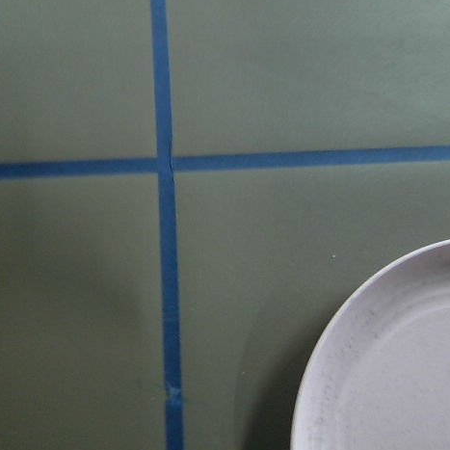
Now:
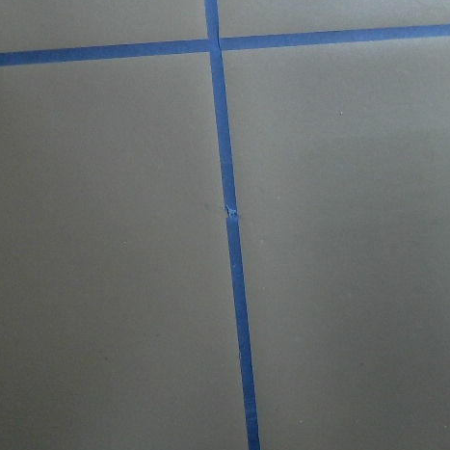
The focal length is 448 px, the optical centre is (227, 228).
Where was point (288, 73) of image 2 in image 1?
[261, 204]
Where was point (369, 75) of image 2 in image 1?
[370, 209]
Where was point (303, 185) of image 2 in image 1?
[277, 357]
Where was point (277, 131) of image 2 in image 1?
[243, 280]
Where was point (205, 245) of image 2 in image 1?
[132, 440]
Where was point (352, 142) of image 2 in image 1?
[347, 298]
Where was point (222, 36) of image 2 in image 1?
[173, 153]
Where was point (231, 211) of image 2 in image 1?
[173, 391]
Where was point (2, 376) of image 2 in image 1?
out of view
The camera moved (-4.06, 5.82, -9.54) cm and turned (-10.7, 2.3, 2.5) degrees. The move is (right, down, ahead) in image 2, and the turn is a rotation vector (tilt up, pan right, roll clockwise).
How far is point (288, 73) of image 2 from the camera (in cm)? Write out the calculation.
Match in image 1: (261, 204)
Lens distortion: small
Without the rotation = (261, 204) rotated by (10.7, -2.3, -2.5) degrees = (241, 117)
Parallax in x = 241 - 288 = -47 px
Pixels from centre = 241 - 227 = 14 px
Depth = (focal length × move right - pixels from centre × move ahead) / parallax = (448 × (-4.06) - 14 × (-9.54)) / (-47) = (-1818.88 - (-133.56)) / (-47) = -1685.32 / (-47) = 35.9 cm
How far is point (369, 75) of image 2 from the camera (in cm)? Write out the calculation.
Match in image 1: (370, 209)
Lens distortion: small
Without the rotation = (370, 209) rotated by (10.7, -2.3, -2.5) degrees = (351, 118)
Parallax in y = 118 - 75 = 43 px
Pixels from centre = 118 - 228 = -110 px
Depth = (focal length × move down - pixels from centre × move ahead) / parallax = (448 × 5.82 - (-110) × (-9.54)) / 43 = (2607.36 - 1049.4) / 43 = 1557.96 / 43 = 36.2 cm
